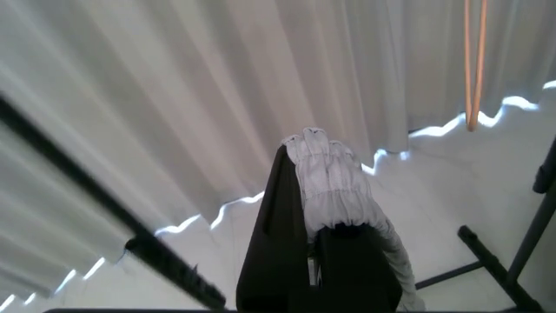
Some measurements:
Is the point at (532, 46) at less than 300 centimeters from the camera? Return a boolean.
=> true
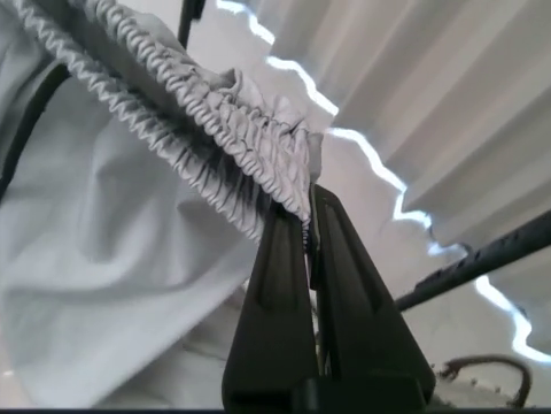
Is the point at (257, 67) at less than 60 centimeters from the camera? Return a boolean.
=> false
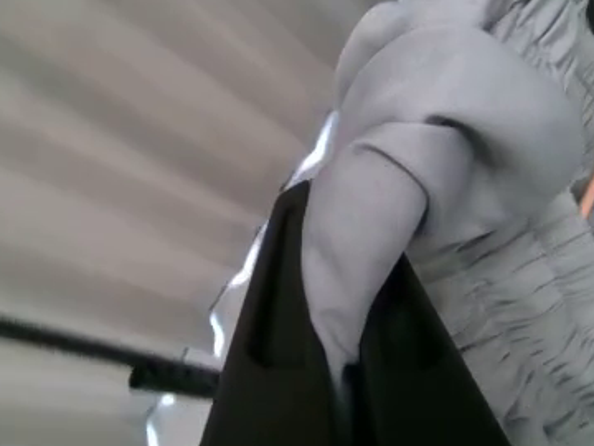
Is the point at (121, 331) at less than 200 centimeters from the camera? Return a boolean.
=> true
